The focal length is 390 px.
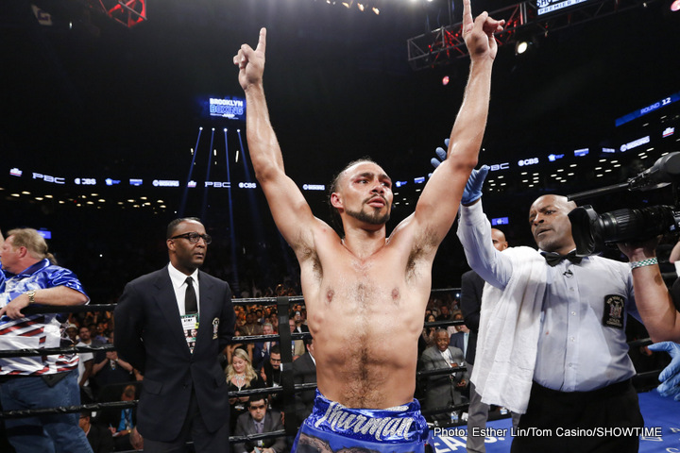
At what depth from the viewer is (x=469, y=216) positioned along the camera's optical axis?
1782 mm

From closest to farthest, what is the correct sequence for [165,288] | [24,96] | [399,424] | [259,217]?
1. [399,424]
2. [165,288]
3. [24,96]
4. [259,217]

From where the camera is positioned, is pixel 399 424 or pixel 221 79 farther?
pixel 221 79

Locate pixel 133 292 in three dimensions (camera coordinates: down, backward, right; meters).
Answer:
(0.37, -2.18, -1.17)

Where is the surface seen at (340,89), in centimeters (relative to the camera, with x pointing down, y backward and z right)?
(-662, -1856, 2)

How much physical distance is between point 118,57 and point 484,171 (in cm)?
1767

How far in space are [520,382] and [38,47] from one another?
53.8 ft

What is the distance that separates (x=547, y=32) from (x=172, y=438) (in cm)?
979

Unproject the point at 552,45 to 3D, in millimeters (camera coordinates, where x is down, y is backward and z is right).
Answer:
(-6351, -13523, 7446)

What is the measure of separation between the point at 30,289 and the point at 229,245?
14.6 metres

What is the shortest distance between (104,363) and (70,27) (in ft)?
27.8

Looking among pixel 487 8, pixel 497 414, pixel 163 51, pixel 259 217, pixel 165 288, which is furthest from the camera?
pixel 259 217

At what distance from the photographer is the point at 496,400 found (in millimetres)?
1823

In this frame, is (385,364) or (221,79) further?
(221,79)

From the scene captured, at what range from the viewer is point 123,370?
469cm

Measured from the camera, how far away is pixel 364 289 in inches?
55.7

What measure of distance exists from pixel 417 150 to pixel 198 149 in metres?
11.6

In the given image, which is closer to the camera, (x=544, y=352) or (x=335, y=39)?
(x=544, y=352)

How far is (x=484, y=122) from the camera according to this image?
1507mm

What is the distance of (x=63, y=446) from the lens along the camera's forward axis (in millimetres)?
2477

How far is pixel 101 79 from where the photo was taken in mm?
15242

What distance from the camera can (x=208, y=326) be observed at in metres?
2.29

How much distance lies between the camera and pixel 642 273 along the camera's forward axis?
142cm
